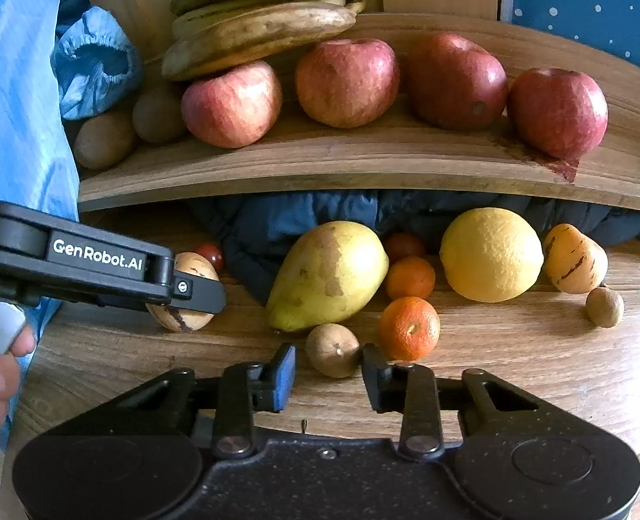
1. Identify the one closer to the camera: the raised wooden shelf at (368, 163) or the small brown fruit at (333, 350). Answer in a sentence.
For the raised wooden shelf at (368, 163) versus the small brown fruit at (333, 350), closer to the camera is the small brown fruit.
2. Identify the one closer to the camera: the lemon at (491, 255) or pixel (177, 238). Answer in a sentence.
For the lemon at (491, 255) versus pixel (177, 238), closer to the camera is the lemon at (491, 255).
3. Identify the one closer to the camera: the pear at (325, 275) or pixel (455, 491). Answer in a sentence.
For the pear at (325, 275) versus pixel (455, 491), closer to the camera is pixel (455, 491).
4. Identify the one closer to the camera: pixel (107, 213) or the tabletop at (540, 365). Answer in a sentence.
For pixel (107, 213) versus the tabletop at (540, 365), closer to the camera is the tabletop at (540, 365).
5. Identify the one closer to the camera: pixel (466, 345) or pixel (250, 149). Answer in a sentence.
For pixel (466, 345) versus pixel (250, 149), closer to the camera is pixel (466, 345).
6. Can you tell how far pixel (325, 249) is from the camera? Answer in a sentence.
Relative to the camera, pixel (325, 249) sits at a depth of 158 millimetres.
